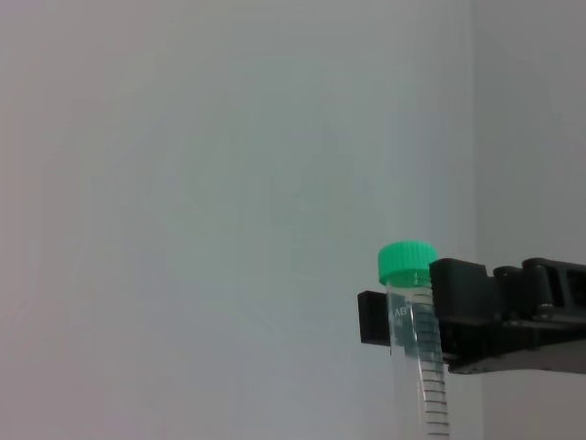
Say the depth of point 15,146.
38.7 cm.
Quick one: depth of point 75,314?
About 40.3 cm.
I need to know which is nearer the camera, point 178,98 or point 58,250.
Point 58,250 is in front.
